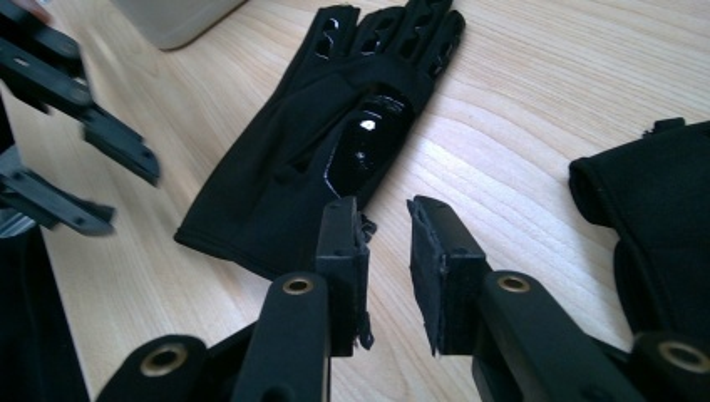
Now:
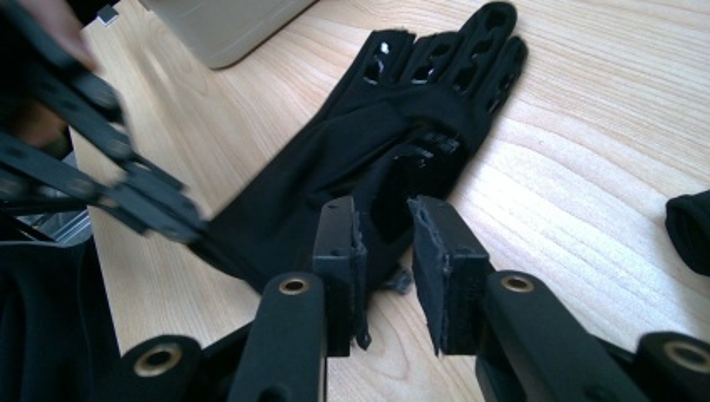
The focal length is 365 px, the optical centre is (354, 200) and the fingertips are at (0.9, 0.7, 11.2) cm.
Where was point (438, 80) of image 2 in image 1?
[385, 51]
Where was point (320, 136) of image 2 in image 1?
[281, 113]
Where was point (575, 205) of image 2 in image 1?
[497, 170]
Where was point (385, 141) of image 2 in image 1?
[340, 110]
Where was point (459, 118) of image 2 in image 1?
[404, 81]
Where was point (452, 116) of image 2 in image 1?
[398, 80]
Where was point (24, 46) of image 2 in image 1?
out of view
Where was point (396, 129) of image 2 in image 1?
[348, 98]
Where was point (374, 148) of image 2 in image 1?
[330, 118]
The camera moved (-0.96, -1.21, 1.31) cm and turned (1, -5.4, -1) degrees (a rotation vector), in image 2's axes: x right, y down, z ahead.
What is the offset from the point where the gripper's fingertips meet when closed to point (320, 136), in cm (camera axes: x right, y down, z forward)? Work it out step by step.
In image 1: (281, 113)
Lens distortion: small
With the camera's turn undone = (281, 113) rotated by (-1, 5.4, 1) degrees = (318, 120)
Disparity in y = 120 - 136 = -16 px
Pixels from centre = 120 - 200 = -80 px
Depth = (focal length * move down - pixels from centre * move ahead) / disparity = (365 * (-1.21) - (-80) * 1.31) / (-16) = (-441.65 - (-104.8)) / (-16) = -336.85 / (-16) = 21.1 cm
Right of the camera = (x - centre x) * depth / focal length = (320 - 354) * 21.1 / 365 = -2.0 cm
Down from the camera = (y - centre y) * depth / focal length = (136 - 200) * 21.1 / 365 = -3.7 cm
From the fingertips = (right, down, depth) - fingertips = (-2.0, -3.7, 21.1) - (0.9, 0.7, 11.2) = (-2.9, -4.4, 9.9) cm
Between the fingers? no
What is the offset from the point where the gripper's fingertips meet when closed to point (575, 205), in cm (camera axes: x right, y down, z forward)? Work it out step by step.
In image 1: (497, 170)
Lens distortion: small
With the camera's turn undone = (497, 170) rotated by (-1, 5.4, 1) degrees = (539, 178)
Disparity in x = 539 - 575 = -36 px
Pixels from centre = 539 - 354 = 185 px
Depth = (focal length * move right - pixels from centre * move ahead) / disparity = (365 * (-0.96) - 185 * 1.31) / (-36) = (-350.4 - 242.35) / (-36) = -592.75 / (-36) = 16.5 cm
Right of the camera = (x - centre x) * depth / focal length = (575 - 354) * 16.5 / 365 = 10.0 cm
Down from the camera = (y - centre y) * depth / focal length = (205 - 200) * 16.5 / 365 = 0.2 cm
From the fingertips = (right, down, depth) - fingertips = (10.0, 0.2, 16.5) - (0.9, 0.7, 11.2) = (9.1, -0.5, 5.3) cm
Between the fingers? no
